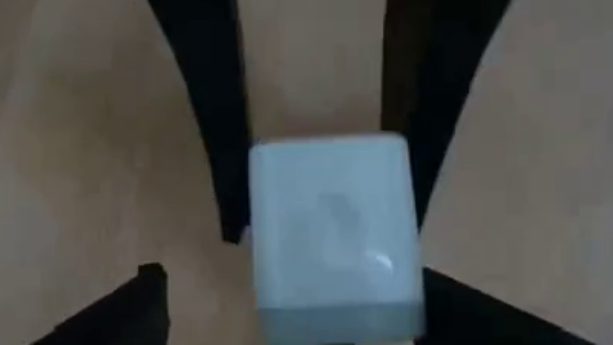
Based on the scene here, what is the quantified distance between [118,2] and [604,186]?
0.651 ft

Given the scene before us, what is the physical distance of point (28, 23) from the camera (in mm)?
168

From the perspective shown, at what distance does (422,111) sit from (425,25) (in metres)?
0.02

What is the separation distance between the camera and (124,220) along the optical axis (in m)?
0.16

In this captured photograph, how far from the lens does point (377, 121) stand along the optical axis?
7.55 inches

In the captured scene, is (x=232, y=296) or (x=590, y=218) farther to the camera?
(x=590, y=218)

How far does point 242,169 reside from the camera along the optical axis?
119 millimetres

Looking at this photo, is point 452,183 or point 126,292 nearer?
point 126,292

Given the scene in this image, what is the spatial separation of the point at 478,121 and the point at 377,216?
11.4cm

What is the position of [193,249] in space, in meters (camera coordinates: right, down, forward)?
(-0.037, 0.025, 0.159)

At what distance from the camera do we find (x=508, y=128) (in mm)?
203

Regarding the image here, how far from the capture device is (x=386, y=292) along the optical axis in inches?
3.87

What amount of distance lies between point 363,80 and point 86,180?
0.353 ft

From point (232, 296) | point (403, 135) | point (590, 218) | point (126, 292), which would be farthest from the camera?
point (590, 218)

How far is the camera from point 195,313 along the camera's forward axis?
15.2cm

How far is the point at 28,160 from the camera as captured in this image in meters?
0.15

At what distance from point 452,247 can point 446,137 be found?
76 mm

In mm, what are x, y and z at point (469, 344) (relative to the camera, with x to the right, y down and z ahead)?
(26, 28, 84)

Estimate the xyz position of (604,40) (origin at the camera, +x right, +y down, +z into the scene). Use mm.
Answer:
(120, -53, 222)

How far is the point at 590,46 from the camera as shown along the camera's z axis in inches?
8.66

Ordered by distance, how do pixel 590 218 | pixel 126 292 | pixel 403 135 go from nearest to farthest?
pixel 126 292
pixel 403 135
pixel 590 218

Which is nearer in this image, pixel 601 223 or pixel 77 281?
pixel 77 281

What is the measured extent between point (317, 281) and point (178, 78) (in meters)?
0.11
